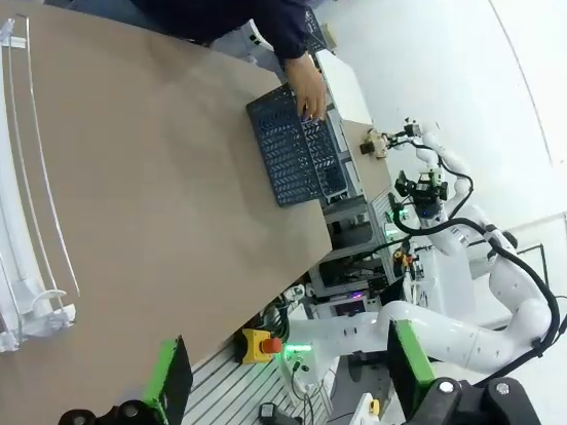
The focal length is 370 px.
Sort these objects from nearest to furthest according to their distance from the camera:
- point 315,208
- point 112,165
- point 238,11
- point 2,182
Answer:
point 2,182 → point 112,165 → point 238,11 → point 315,208

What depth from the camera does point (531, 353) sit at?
677 mm

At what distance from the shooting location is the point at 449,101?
154.26 inches

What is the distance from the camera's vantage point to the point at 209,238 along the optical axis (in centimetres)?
64.9

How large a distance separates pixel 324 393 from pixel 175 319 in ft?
2.75

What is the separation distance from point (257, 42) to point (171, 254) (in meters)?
0.89

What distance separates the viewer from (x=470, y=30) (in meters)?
3.60

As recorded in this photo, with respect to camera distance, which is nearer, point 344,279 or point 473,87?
point 344,279

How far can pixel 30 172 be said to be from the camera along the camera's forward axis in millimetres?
373

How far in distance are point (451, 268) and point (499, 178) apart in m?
2.00

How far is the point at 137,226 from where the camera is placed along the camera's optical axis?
508 millimetres

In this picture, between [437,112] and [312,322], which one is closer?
[312,322]

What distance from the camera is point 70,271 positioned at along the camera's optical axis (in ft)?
1.28

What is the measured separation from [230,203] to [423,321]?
1.728 feet

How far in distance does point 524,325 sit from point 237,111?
84.8cm

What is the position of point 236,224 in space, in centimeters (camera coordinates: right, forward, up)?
(-9.4, 73.8, -2.3)

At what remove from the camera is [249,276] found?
728 millimetres

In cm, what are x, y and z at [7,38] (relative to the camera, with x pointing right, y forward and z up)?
(-36.1, 35.6, 23.7)

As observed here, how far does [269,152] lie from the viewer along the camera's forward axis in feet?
2.99

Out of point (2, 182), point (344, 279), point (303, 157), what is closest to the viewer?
point (2, 182)

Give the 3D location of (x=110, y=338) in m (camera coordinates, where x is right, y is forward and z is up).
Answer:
(-0.219, 0.415, -0.156)

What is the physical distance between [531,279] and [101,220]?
0.93m

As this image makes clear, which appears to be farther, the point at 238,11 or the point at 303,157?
the point at 303,157
